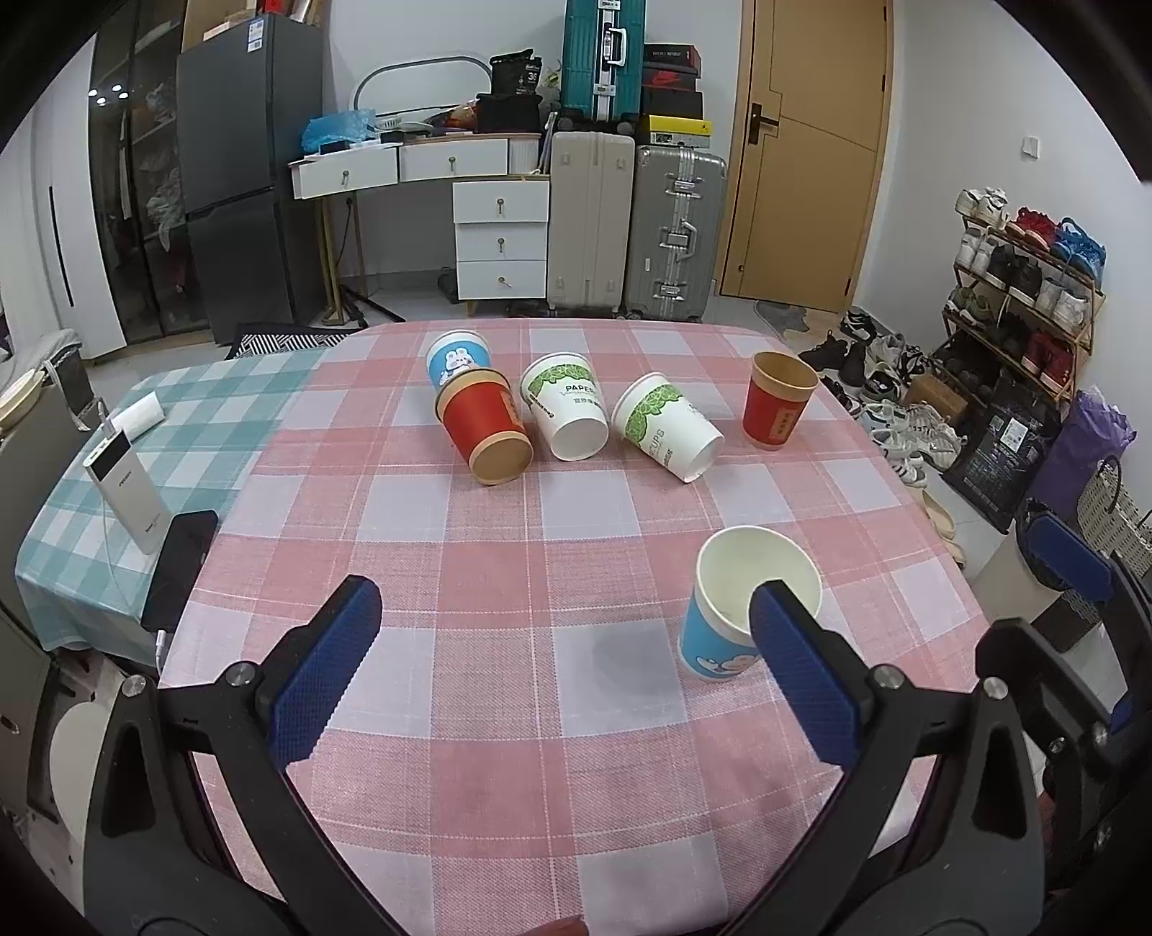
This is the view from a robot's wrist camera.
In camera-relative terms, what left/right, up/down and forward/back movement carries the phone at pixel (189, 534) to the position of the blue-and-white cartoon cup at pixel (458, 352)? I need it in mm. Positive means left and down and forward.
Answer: -343, -198, +43
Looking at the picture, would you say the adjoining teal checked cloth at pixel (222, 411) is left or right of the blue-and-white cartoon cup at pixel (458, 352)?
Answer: left
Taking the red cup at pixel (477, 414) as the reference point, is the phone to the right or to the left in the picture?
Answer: left
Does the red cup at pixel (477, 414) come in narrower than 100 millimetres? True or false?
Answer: true
